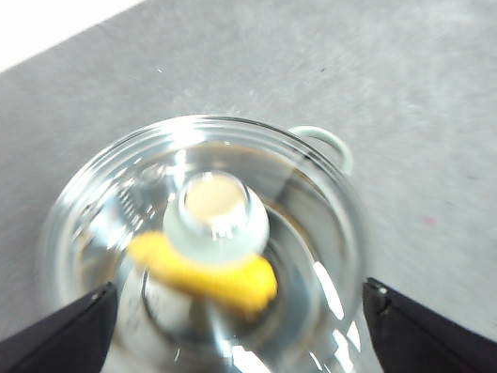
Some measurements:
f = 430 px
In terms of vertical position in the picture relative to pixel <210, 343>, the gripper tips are further up.
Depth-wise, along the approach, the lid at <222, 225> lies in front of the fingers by 13.7 cm.
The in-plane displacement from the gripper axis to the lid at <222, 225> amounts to 1.2 cm left and 3.5 cm down.
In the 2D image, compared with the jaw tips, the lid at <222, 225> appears higher.
